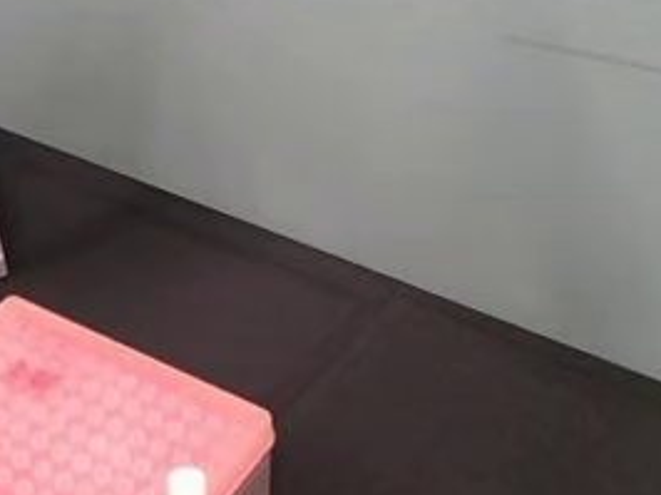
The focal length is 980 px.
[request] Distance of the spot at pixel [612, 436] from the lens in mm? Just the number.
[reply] 377
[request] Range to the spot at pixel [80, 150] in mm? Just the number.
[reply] 968
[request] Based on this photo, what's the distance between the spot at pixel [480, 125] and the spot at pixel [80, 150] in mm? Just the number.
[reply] 429
